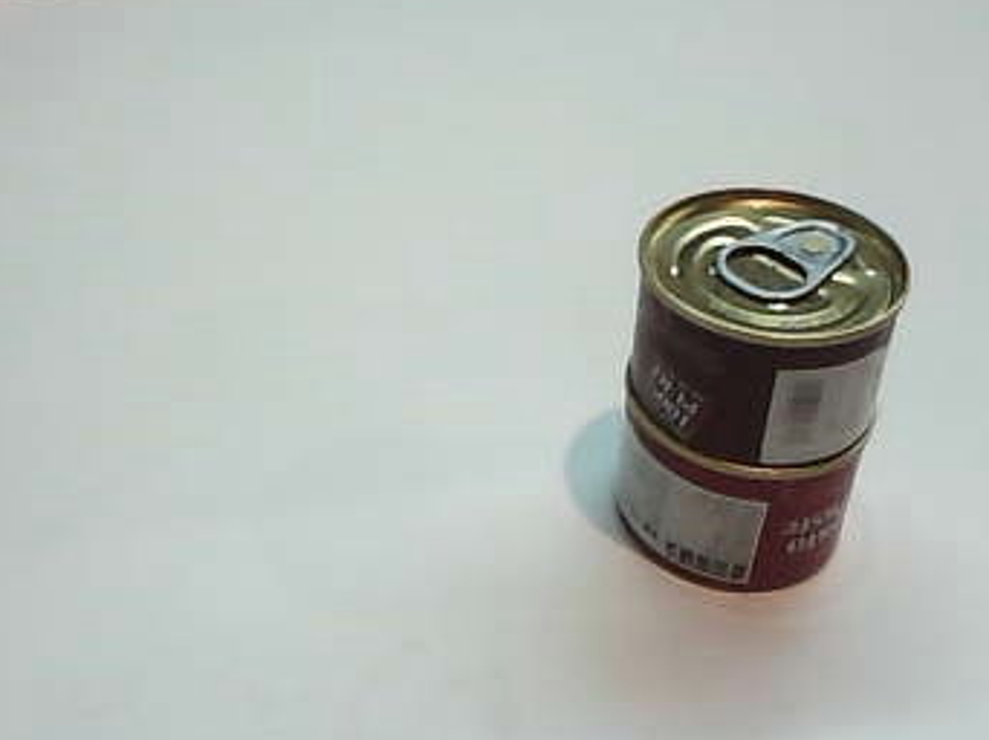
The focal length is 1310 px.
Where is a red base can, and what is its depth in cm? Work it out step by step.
Location: (727, 524)
Edge pixels: (617, 484), (839, 523)
Size in pixels = sqrt((839 - 617)**2 + (523 - 484)**2) = 225 px
Physical size ~ 4.9 cm
Distance = focal length * physical size / size in pixels = 1310 * 4.9 / 225 = 28.5 cm
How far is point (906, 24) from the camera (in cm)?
53.7
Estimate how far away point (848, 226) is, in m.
0.28
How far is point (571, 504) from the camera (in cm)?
31.6
